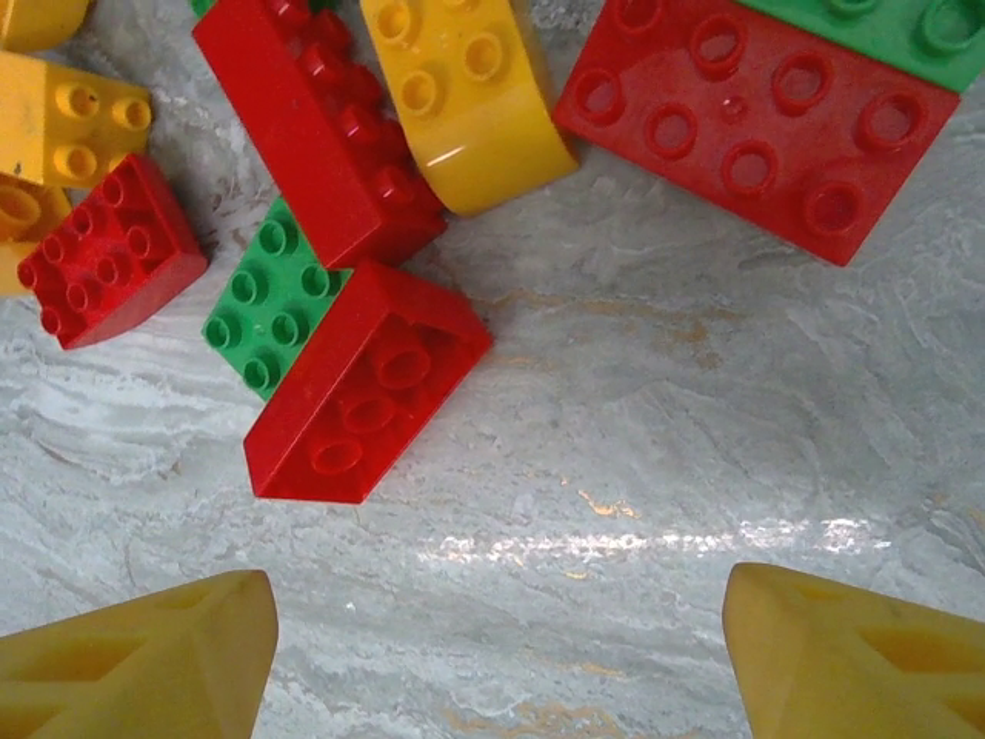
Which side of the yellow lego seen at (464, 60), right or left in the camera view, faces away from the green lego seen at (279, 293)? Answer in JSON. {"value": "right"}
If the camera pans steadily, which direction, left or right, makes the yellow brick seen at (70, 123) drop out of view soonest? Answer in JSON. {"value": "right"}
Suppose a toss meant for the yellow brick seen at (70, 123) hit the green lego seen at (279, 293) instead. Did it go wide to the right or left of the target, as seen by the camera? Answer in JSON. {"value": "right"}
